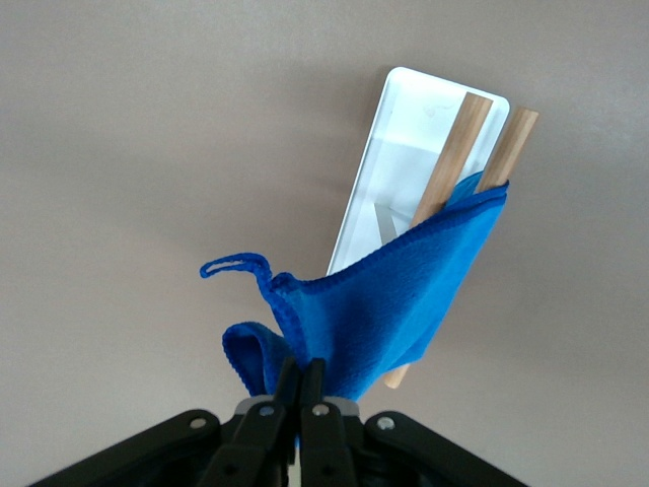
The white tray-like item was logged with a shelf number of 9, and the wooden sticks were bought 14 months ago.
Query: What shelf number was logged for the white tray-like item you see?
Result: The white tray-like item was logged with shelf number 9.
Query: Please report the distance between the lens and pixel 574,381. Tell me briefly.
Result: Maybe 464 mm.
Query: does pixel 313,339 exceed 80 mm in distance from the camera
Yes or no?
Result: Yes.
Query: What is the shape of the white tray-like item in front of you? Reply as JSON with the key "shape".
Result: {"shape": "rectangle with rounded corners"}
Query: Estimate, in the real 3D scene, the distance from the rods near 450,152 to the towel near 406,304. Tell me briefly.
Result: Best guess: 95 mm.
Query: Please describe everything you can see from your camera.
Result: A blue cloth with a loop at one corner lies over two wooden sticks and part of a white tray-like item. They are on a plain greyish-beige surface. My black gripper fingers reach in from the bottom, close to the cloth.
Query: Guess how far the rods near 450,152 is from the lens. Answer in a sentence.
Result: That's 222 mm.
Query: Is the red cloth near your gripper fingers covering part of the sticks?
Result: The cloth is blue, not red.
